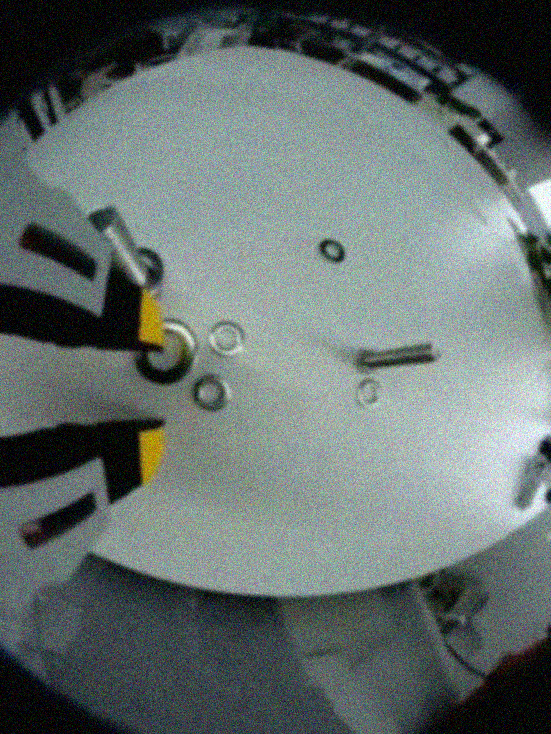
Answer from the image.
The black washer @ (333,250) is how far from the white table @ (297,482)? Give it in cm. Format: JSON {"value_cm": 16}
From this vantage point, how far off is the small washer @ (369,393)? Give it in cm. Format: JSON {"value_cm": 15}
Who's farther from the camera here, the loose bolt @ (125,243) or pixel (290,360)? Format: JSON {"value": "pixel (290,360)"}
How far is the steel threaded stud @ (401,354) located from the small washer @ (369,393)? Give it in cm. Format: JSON {"value_cm": 5}
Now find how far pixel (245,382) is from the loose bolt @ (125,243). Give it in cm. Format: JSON {"value_cm": 9}
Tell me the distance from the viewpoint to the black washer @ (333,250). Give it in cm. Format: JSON {"value_cm": 15}
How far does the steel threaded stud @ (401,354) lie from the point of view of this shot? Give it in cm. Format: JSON {"value_cm": 11}
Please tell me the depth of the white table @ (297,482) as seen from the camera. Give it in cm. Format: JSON {"value_cm": 14}
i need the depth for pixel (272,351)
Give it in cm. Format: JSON {"value_cm": 14}
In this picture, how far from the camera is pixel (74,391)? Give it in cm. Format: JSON {"value_cm": 11}
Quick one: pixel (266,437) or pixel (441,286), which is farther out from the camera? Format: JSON {"value": "pixel (441,286)"}
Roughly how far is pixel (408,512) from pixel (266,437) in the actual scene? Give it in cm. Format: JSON {"value_cm": 15}
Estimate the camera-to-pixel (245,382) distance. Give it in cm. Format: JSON {"value_cm": 13}
